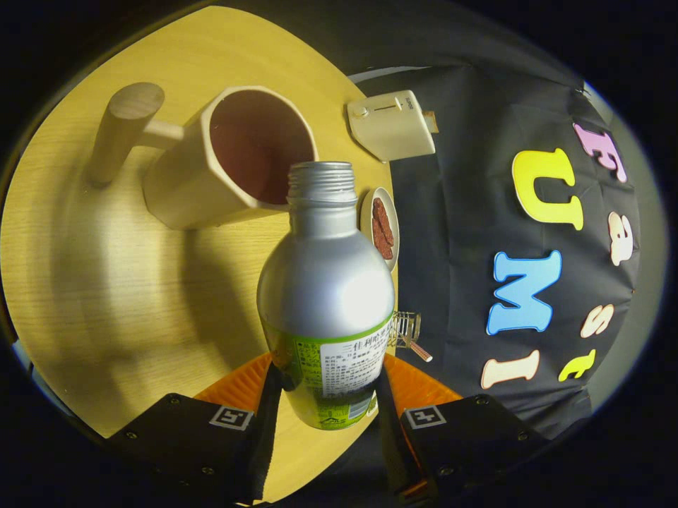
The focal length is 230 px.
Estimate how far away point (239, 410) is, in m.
0.070
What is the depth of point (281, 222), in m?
0.285
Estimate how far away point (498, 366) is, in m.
0.567
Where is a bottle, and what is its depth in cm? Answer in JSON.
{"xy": [327, 288], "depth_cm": 8.1}
